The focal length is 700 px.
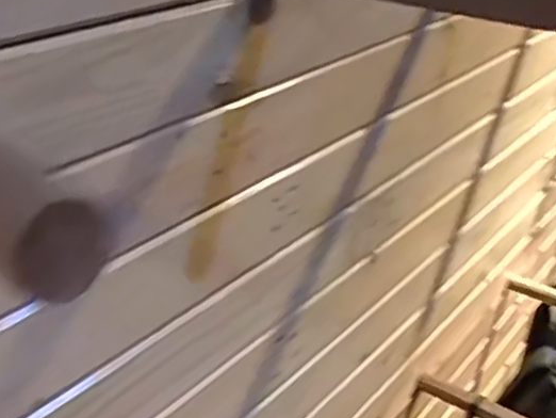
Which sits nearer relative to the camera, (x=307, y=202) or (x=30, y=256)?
(x=30, y=256)

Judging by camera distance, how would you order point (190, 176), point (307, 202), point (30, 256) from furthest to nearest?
point (307, 202)
point (190, 176)
point (30, 256)

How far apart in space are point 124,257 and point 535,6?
11.63 inches

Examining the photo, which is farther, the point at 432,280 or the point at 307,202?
the point at 432,280

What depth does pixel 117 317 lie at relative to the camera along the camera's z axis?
47.6 cm

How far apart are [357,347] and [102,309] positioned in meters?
0.385

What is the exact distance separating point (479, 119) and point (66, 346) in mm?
586

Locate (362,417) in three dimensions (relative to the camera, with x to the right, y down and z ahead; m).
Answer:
(0.101, 0.247, 0.831)

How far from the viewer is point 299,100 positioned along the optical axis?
54.6 cm

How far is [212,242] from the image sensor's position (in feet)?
1.709

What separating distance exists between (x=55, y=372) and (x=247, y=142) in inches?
8.01

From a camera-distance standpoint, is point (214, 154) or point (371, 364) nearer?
point (214, 154)

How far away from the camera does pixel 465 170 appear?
0.849 metres

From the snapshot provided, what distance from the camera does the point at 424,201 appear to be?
78.9 cm

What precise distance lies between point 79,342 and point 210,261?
112 millimetres

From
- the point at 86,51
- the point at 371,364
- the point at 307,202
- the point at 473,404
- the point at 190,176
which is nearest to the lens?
the point at 86,51

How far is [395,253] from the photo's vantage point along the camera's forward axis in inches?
30.34

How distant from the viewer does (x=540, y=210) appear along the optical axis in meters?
1.181

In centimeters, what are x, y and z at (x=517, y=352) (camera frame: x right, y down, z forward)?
(46.5, 27.8, 134.1)

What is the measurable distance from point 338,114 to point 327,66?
5.4 centimetres

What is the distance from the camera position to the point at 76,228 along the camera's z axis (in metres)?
0.153

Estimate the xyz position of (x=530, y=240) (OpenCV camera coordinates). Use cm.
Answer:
(43.4, 5.4, 117.6)

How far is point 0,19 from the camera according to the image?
13.67 inches
